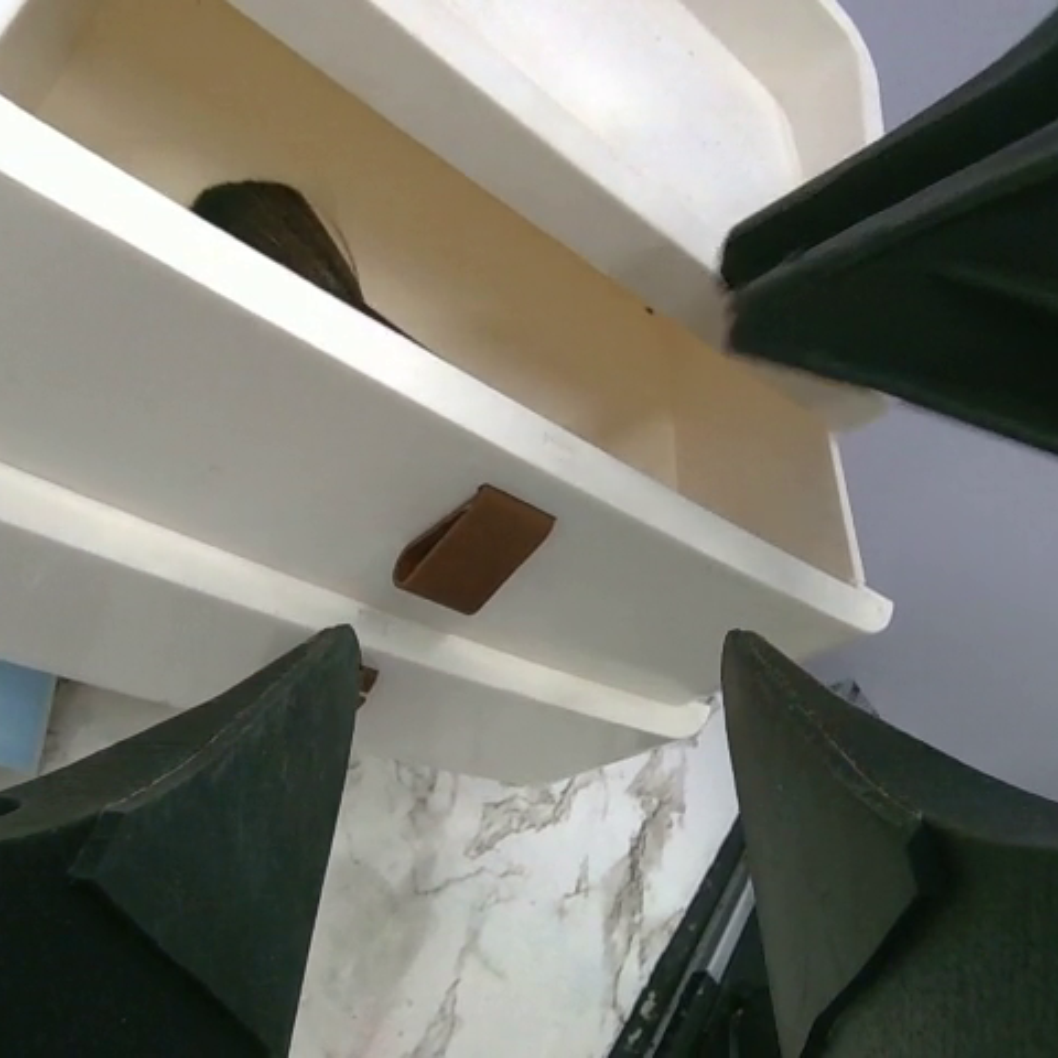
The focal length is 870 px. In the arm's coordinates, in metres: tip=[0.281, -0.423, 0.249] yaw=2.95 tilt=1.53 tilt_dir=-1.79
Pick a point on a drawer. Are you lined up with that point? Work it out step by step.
Drawer: pixel (82, 336)
Where the gripper would land, going straight down: (104, 906)
Gap right in the image ≈ -0.082 m
Gap up in the image ≈ 0.043 m
Image right, in the arm's axes = (cos(yaw), sin(yaw)) = (cos(2.95), sin(2.95)) = (-0.982, 0.190)
Image up, in the arm's axes = (-sin(yaw), cos(yaw)) = (-0.190, -0.982)
Move = gap right × image right + gap up × image up = -0.082 × (-0.982, 0.190) + 0.043 × (-0.190, -0.982) = (0.072, -0.058) m
Goal = tip + move = (0.281, -0.423) + (0.072, -0.058) = (0.353, -0.481) m
Distance to move = √(0.072² + (-0.058)²) = 0.092 m
Lined up (within 0.02 m)? 0.092 ≥ 0.02, so no
